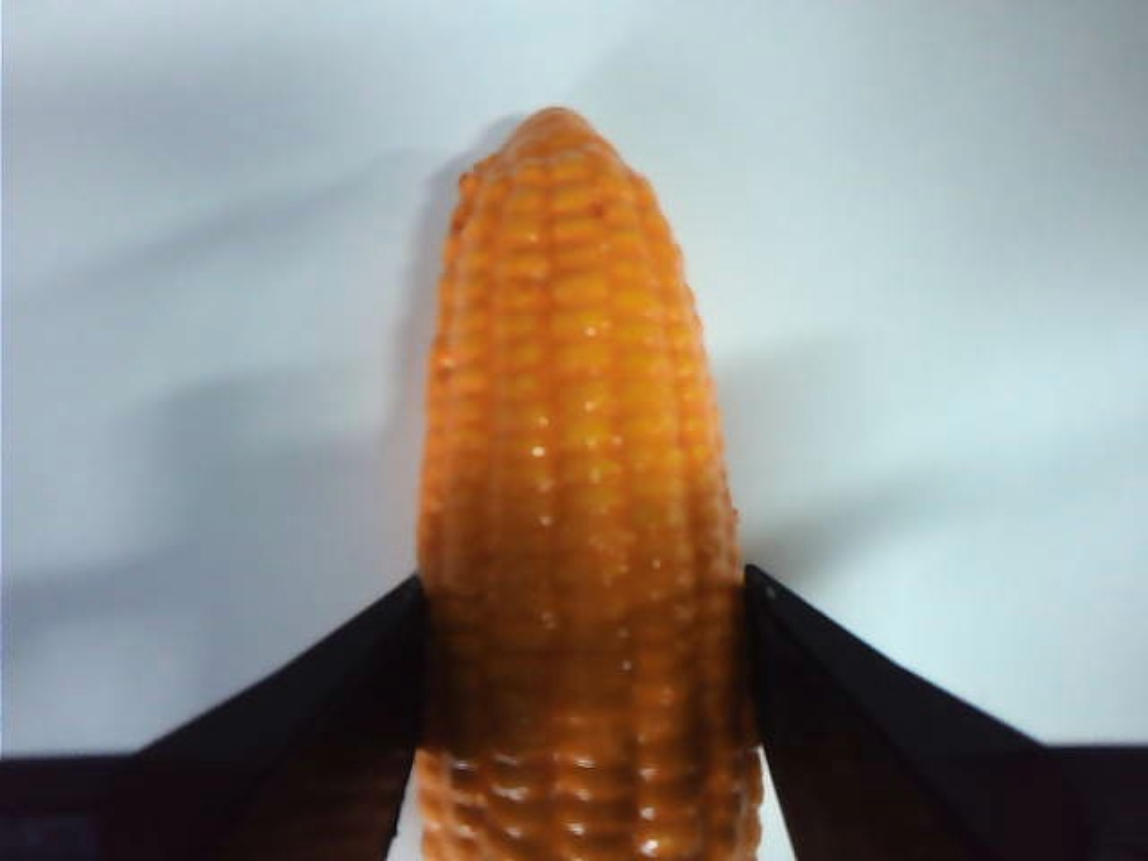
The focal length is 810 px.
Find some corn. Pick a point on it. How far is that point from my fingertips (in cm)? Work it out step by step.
Where the fingertips would meet: pixel (587, 596), depth ≈ 13.3 cm
Corn: pixel (592, 721), depth ≈ 10.2 cm
Forward = object depth − fingertip depth = 10.2 − 13.3 = -3.1 cm
Right of the fingertips ≈ 0.1 cm
Down from the fingertips ≈ 1.0 cm
Total distance = √(forward² + right² + down²) = √((-3.1)² + 0.1² + 1.0²) = 3.3 cm
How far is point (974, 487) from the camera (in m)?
0.170
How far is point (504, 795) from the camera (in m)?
0.104
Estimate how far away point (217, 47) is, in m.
0.150
